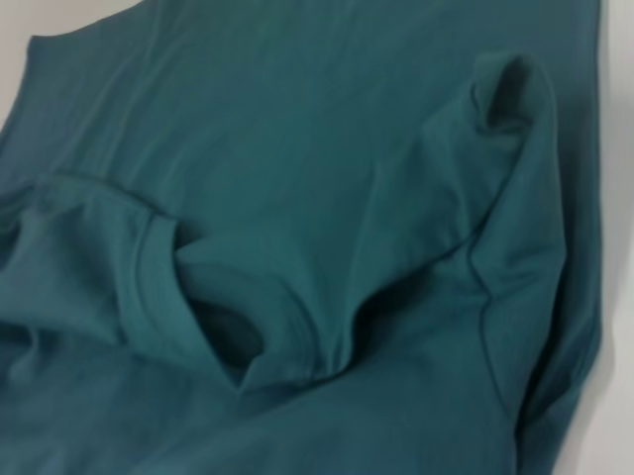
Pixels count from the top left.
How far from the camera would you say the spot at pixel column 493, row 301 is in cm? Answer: 25.9 cm
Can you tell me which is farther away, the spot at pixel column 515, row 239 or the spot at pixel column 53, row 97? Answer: The spot at pixel column 53, row 97
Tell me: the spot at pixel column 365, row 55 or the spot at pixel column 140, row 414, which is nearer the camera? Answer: The spot at pixel column 140, row 414
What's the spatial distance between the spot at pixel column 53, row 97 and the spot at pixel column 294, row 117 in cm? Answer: 28.4 cm
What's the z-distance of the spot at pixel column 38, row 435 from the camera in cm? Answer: 34.1 cm
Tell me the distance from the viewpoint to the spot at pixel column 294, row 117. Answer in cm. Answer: 38.6 cm
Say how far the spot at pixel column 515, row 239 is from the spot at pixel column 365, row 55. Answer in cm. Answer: 17.6 cm
